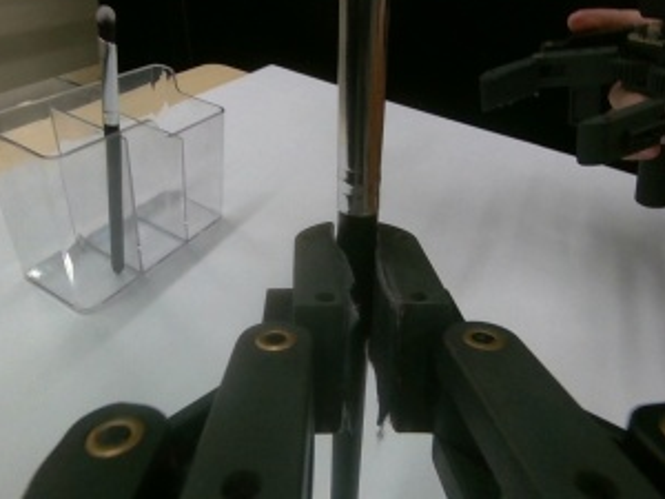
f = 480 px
Operator: How broad is the organizer at pixel (91,187)? I need it in mm.
Robot: Around 131 millimetres.
Operator: I'd like the distance from the camera to the organizer at pixel (91,187). I need it in mm.
Robot: Around 236 millimetres.
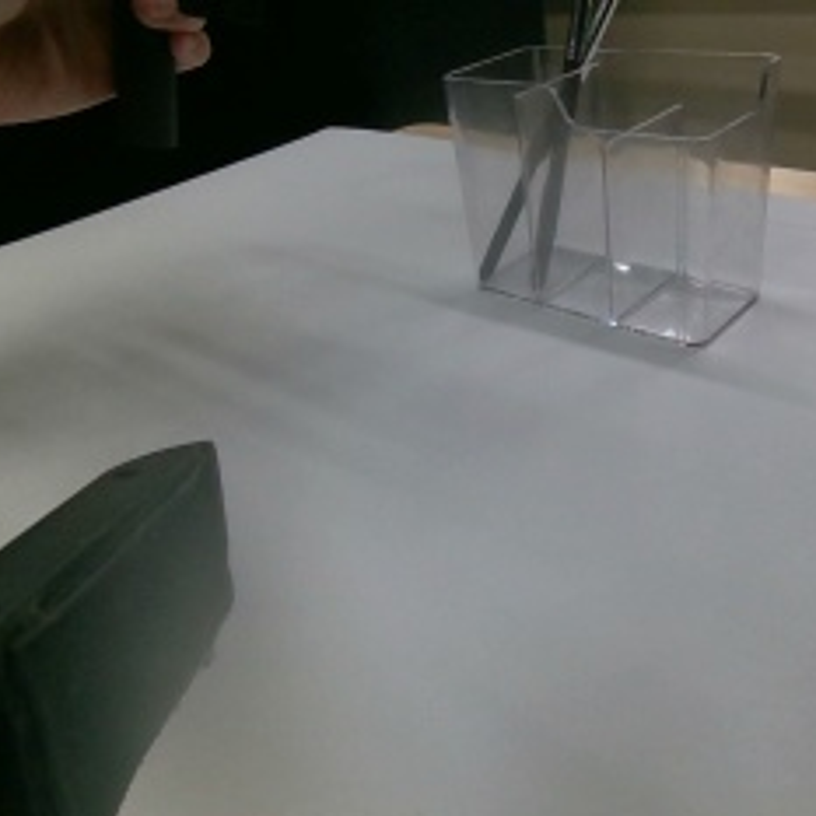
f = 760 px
Operator: I'd like the distance from the camera to the organizer at pixel (614,152). I need it in mm.
Robot: Around 284 millimetres.
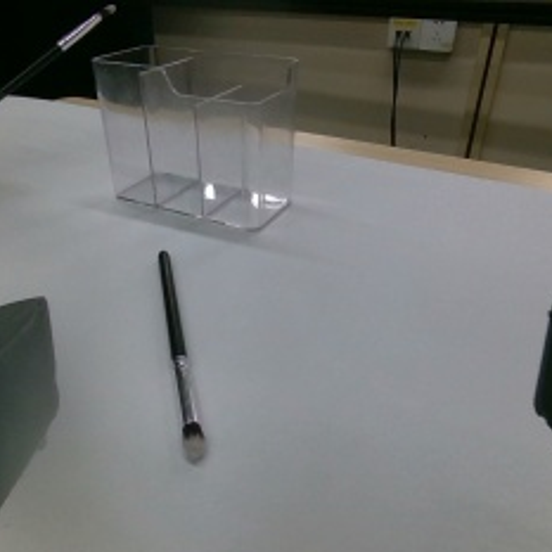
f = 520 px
Operator: I'd like the distance from the camera to the organizer at pixel (197,105). I need it in mm.
Robot: Around 314 millimetres.
